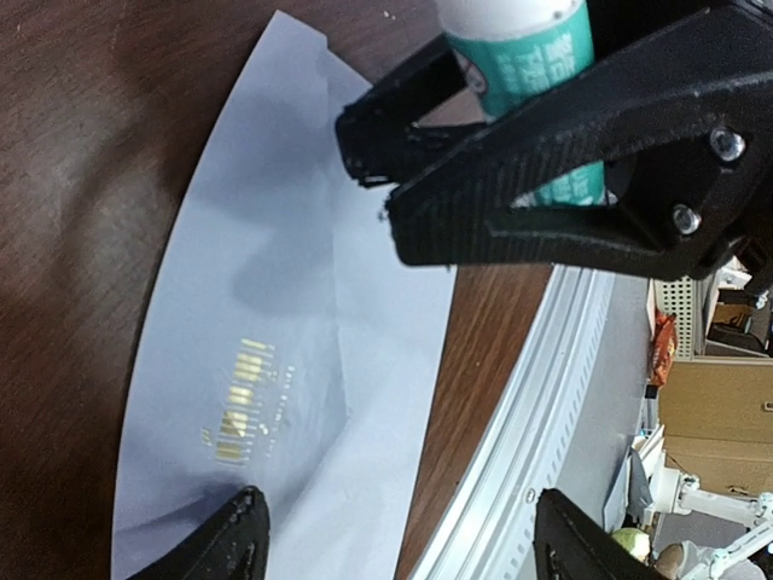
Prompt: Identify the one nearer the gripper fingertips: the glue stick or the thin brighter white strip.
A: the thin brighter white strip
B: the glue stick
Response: B

